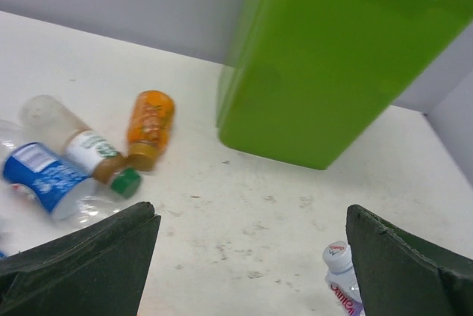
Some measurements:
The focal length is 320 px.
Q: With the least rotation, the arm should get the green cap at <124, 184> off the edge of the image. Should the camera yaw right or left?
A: right
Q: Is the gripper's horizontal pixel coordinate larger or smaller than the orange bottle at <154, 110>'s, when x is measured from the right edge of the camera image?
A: smaller
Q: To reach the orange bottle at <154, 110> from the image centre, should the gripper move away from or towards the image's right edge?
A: away from
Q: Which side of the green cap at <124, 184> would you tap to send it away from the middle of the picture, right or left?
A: right
